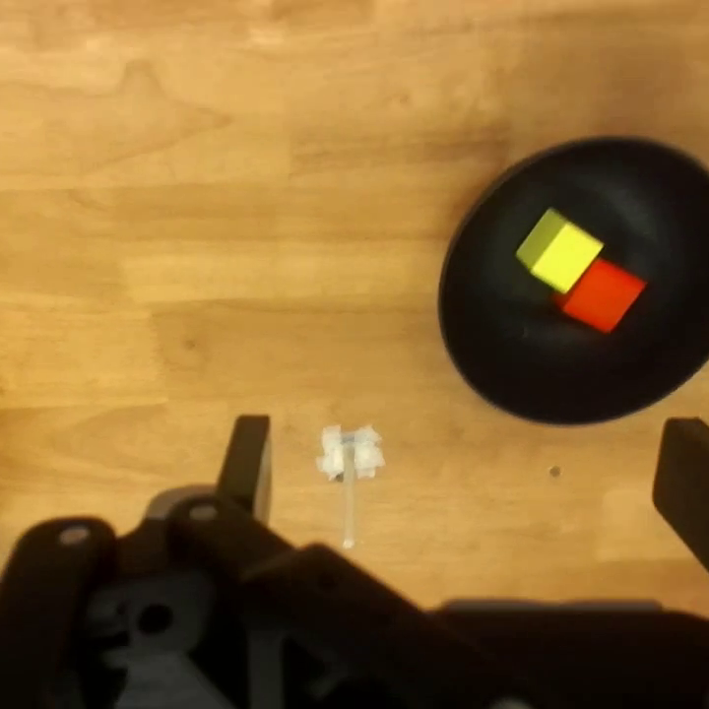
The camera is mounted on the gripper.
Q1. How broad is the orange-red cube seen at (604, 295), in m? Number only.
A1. 0.037

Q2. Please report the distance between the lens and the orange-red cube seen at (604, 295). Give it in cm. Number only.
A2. 43.9

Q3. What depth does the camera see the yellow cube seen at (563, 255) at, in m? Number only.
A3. 0.428

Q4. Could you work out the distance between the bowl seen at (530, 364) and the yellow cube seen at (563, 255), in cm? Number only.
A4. 7.9

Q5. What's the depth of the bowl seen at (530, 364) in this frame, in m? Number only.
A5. 0.472

